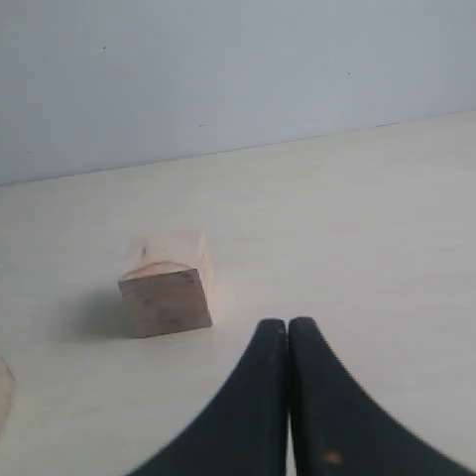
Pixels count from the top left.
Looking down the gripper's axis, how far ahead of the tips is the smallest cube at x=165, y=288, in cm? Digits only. 22.1
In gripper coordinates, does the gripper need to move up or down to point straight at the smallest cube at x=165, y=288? down
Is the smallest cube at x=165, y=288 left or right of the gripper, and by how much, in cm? left 8.3
